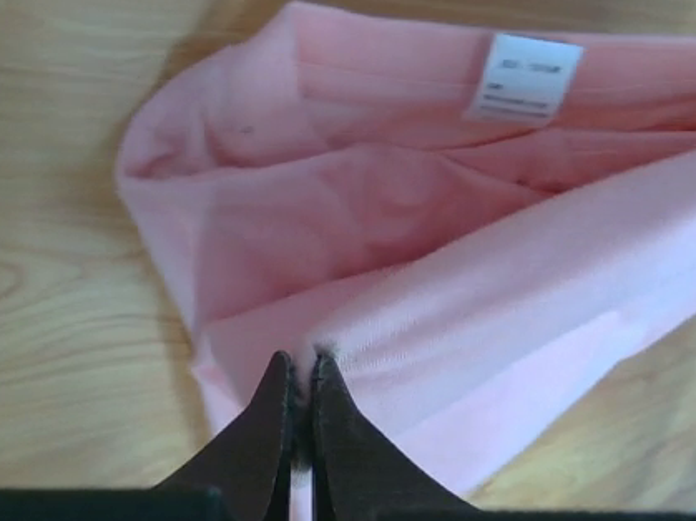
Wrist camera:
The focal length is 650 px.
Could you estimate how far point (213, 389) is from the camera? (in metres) 0.231 metres from the camera.
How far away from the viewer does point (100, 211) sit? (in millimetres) Around 188 millimetres.
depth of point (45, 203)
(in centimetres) Its depth is about 17.7 centimetres.
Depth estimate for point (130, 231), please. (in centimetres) It's roughly 19.6 centimetres from the lens.
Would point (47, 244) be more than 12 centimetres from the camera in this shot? Yes.
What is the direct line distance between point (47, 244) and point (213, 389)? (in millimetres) 80 millimetres or so.
